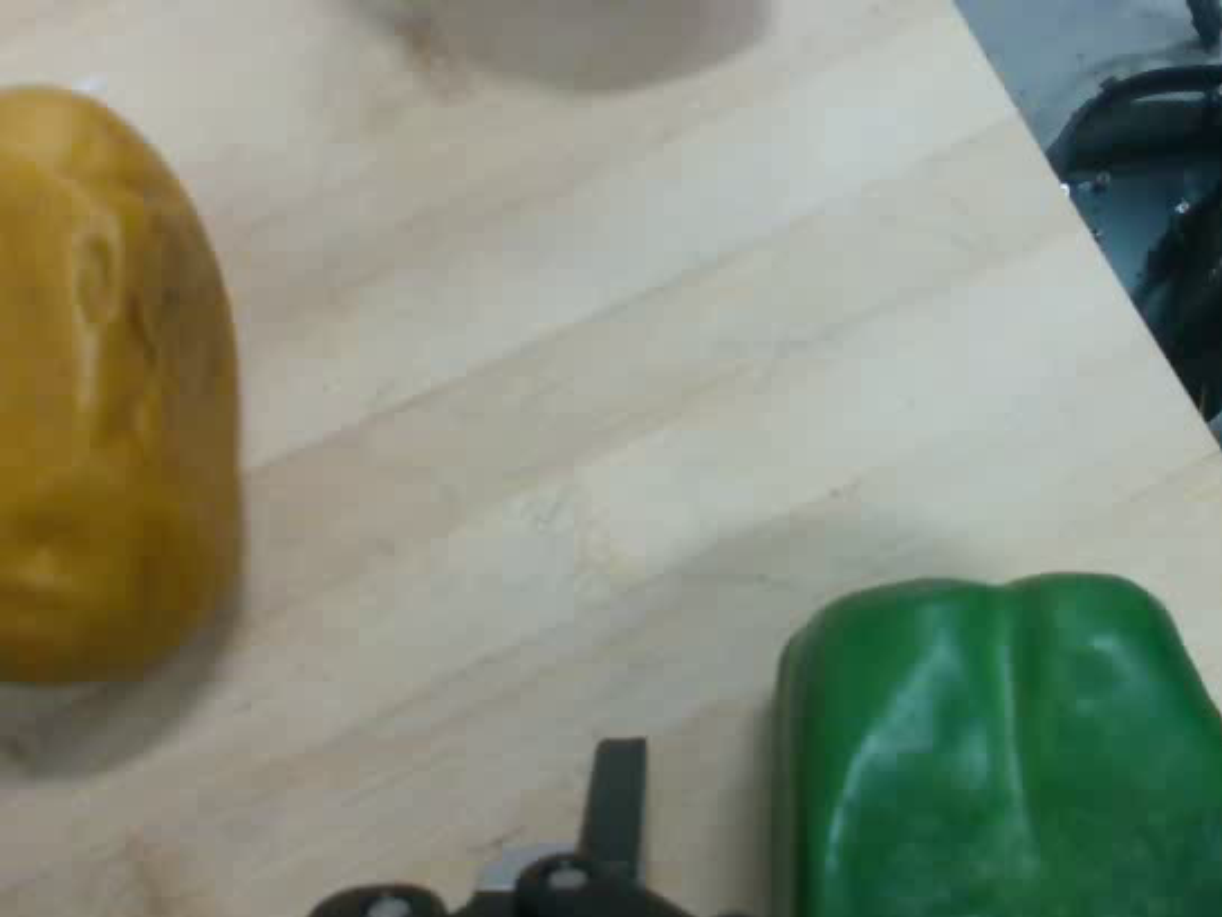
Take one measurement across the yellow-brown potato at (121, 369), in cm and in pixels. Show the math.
True span ≈ 8.6 cm
Opposite edges: (121, 119), (121, 678)
Apparent span = 678 − 119 = 559 px
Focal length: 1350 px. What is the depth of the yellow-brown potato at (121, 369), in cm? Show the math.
Distance = focal length × true span ÷ apparent span = 1350 × 8.6 ÷ 559 = 20.8 cm
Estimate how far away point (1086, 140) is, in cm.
74.7
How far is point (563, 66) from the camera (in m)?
0.255
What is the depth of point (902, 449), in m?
0.242
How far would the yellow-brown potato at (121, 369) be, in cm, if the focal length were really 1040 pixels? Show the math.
Distance = focal length × true span ÷ apparent span = 1040 × 8.6 ÷ 559 = 16.0 cm
